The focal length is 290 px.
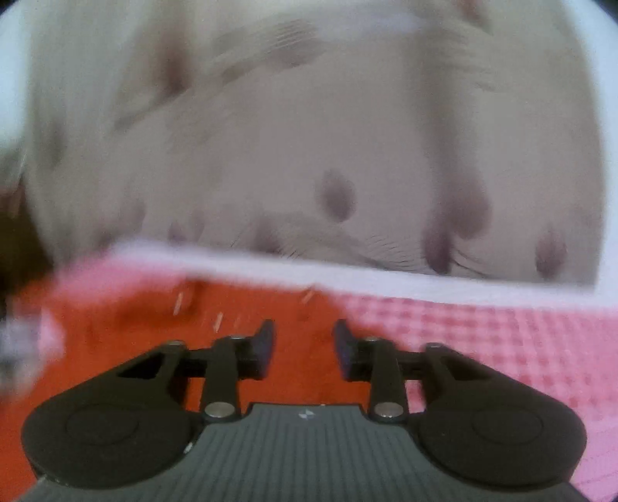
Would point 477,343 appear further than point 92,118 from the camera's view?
No

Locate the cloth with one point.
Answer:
(128, 328)

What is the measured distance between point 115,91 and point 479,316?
0.813m

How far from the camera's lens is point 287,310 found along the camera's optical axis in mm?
327

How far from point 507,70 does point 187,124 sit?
0.476 metres

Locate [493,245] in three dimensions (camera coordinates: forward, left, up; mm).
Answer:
(296, -221, 17)

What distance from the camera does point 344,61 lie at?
289mm

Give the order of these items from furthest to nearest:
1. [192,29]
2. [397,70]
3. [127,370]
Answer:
[192,29], [397,70], [127,370]

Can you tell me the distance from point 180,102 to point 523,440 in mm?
553

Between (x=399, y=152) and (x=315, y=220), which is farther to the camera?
(x=315, y=220)

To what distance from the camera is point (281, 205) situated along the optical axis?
42.4 centimetres

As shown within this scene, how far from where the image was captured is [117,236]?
0.665 metres

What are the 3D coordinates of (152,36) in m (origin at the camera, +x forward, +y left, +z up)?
(0.387, 0.320, 0.456)

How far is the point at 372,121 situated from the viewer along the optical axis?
0.311 m

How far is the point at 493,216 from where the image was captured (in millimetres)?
282

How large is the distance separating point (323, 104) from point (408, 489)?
14.79 inches

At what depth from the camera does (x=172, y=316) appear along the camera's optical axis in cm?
35.0

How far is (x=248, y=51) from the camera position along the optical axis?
0.333 metres
